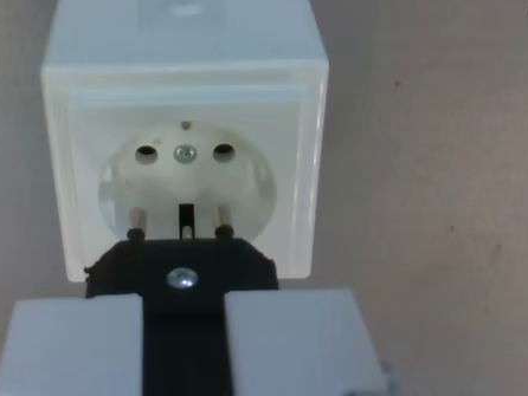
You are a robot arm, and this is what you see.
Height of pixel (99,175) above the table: 5 cm
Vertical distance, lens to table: 18 cm
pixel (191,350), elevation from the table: 11 cm
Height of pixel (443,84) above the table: 0 cm
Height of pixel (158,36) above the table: 3 cm
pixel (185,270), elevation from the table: 9 cm
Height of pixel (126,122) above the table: 5 cm
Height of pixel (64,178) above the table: 5 cm
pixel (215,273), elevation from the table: 9 cm
